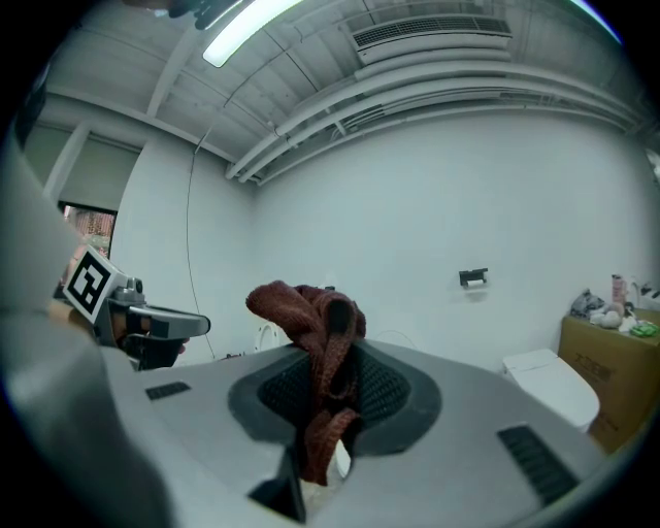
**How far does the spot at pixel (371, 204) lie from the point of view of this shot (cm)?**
122.6 cm, roughly.

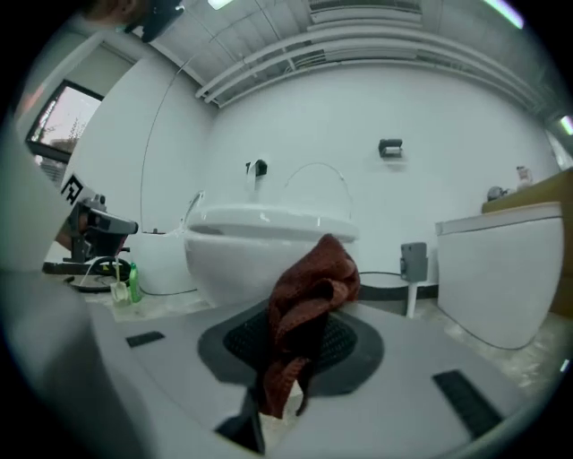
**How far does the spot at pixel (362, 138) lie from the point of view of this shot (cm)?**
88.7 cm, roughly.

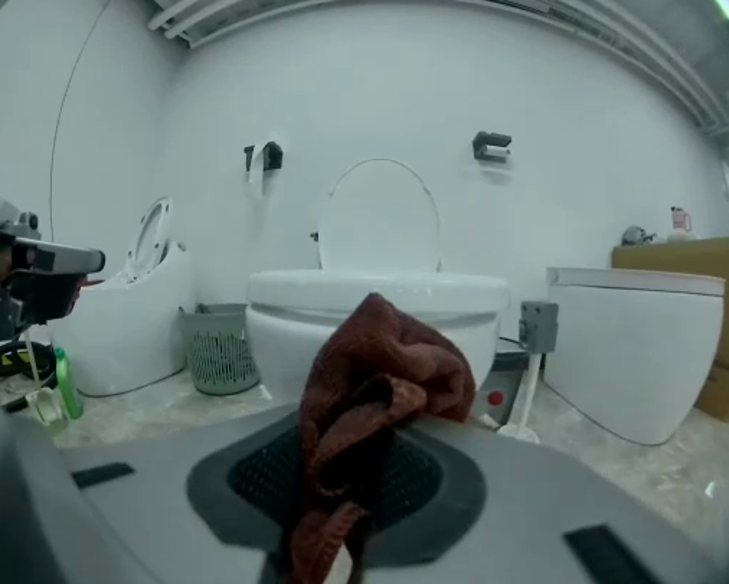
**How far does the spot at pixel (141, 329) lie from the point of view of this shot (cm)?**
55.9 cm, roughly.

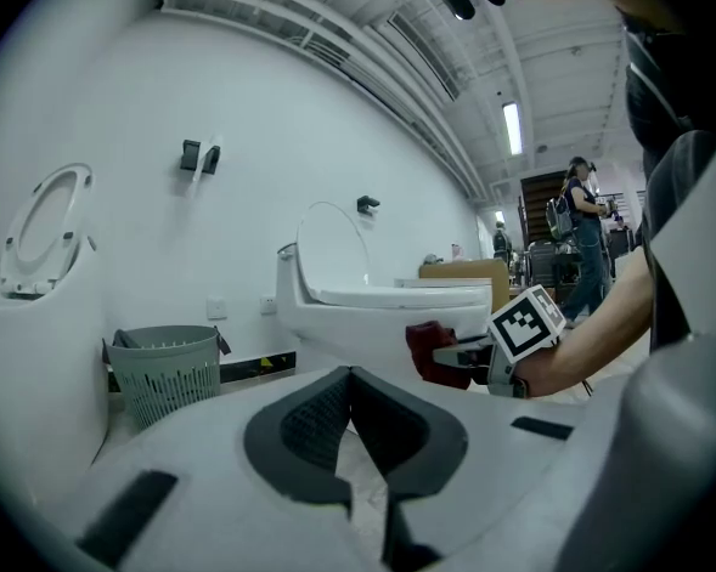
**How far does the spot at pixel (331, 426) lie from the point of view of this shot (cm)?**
8.6 cm, roughly.

